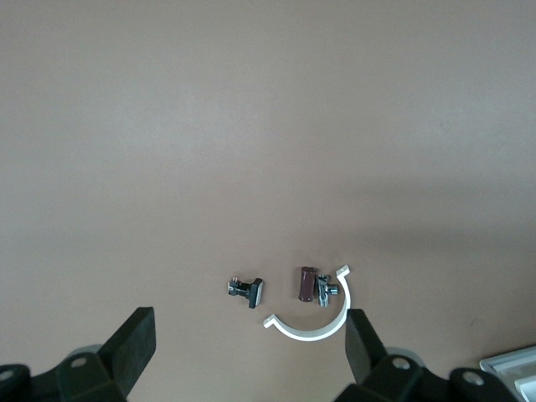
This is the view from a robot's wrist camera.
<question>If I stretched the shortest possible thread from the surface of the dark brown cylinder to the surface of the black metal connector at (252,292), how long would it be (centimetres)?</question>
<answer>7</answer>
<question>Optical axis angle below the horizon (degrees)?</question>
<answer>81</answer>
